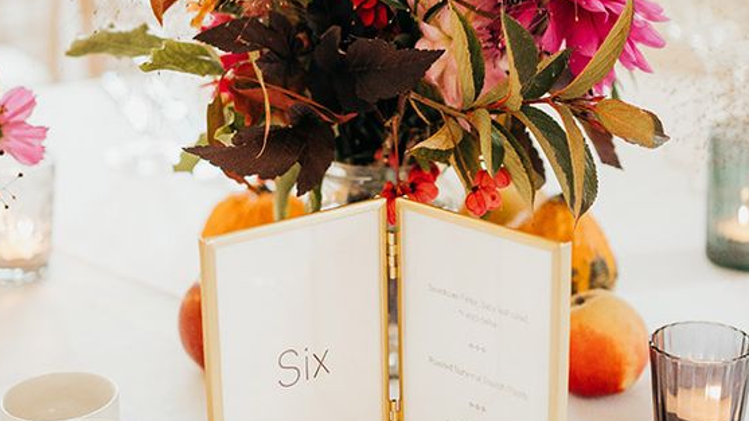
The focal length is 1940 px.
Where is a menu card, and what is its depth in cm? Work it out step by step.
Position in the image: (342, 378)
Edge pixels: (207, 351), (565, 373)
Span in the image = √((565 - 207)² + (373 - 351)²) = 359 px
Physical span ≈ 21.0 cm
Depth = focal length × physical span / span in the image = 1940 × 21.0 / 359 = 113.5 cm
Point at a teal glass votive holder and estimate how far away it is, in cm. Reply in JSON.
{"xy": [740, 205], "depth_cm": 148.4}
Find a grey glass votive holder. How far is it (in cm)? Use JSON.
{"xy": [699, 388], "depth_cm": 119.0}
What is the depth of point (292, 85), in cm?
119.9
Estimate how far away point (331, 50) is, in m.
1.156
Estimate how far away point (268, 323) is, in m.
1.120
